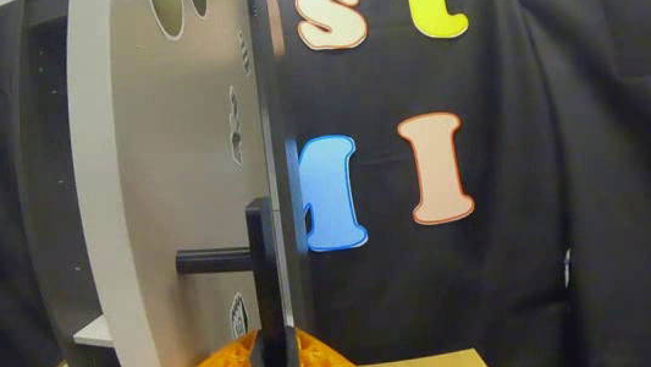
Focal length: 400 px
Prompt: Tell me how far into the scene the point at (336, 214) sits, measured from the camera.
Response: 945 millimetres.

Prompt: Tell me the distance from the viewpoint to the point at (511, 229).
Response: 972 millimetres.

Prompt: Give me the range from the camera to the point at (445, 149).
Response: 997 millimetres.

